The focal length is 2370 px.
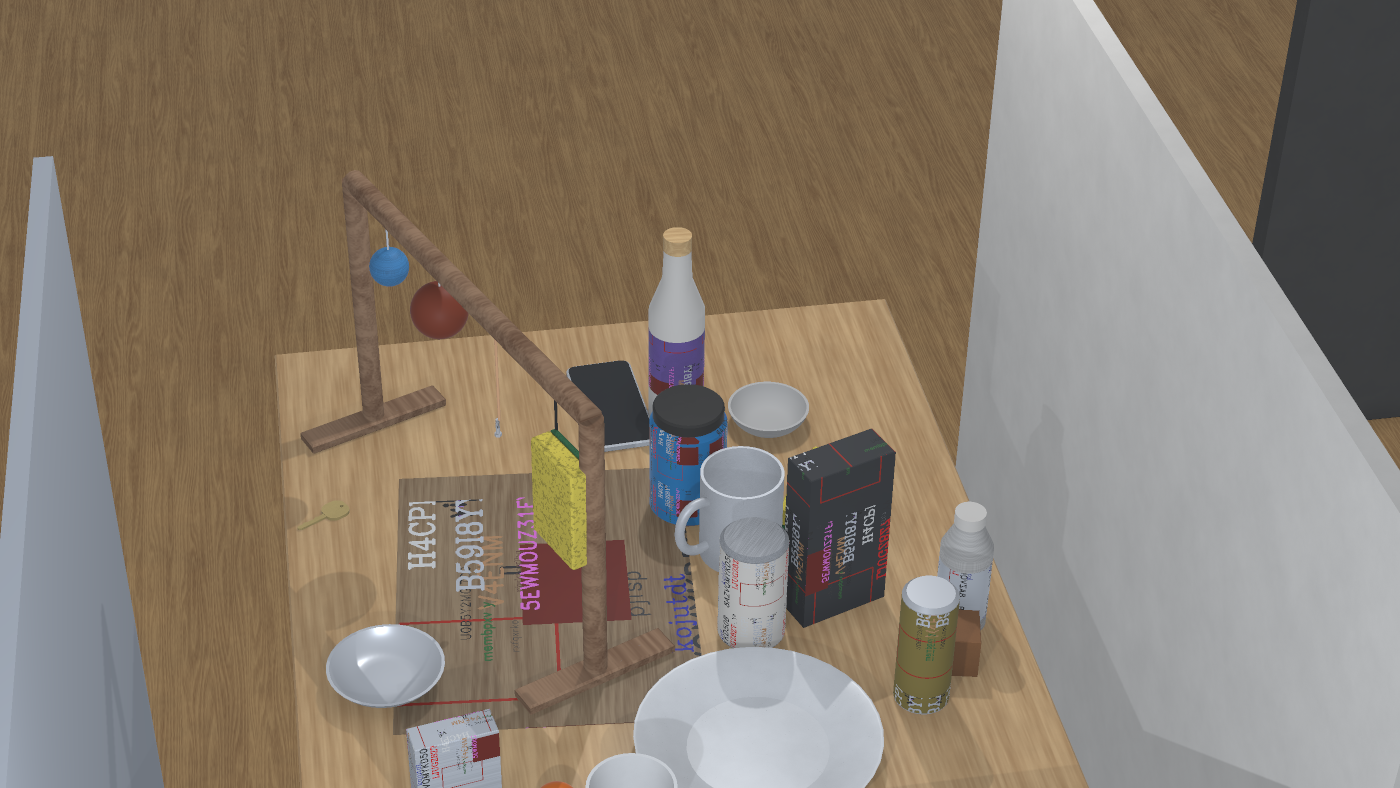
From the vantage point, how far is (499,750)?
82.82 inches

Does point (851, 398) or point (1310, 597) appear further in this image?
point (851, 398)

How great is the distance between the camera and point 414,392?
2.597m

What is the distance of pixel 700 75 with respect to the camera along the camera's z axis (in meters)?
5.015

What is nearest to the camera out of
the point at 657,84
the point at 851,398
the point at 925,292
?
the point at 851,398

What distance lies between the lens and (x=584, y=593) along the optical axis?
219.3 centimetres

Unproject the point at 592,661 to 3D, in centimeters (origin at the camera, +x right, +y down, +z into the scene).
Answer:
(-10.1, 25.2, 224.0)

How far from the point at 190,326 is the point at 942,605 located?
2.421 m

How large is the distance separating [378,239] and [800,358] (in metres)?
1.977

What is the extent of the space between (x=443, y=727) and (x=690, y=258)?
615 mm

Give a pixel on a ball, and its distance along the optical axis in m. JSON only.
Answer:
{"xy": [389, 266], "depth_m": 2.357}

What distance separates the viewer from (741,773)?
2160mm

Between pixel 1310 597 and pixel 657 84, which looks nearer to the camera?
pixel 1310 597

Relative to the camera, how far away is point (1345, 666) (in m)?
1.838

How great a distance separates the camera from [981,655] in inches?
90.38

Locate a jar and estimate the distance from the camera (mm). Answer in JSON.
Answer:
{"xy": [682, 446], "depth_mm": 2371}

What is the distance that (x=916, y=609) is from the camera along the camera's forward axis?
2.153m

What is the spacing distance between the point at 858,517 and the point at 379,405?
0.576 meters

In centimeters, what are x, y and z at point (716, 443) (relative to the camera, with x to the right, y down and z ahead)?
(1.7, 5.0, 238.4)
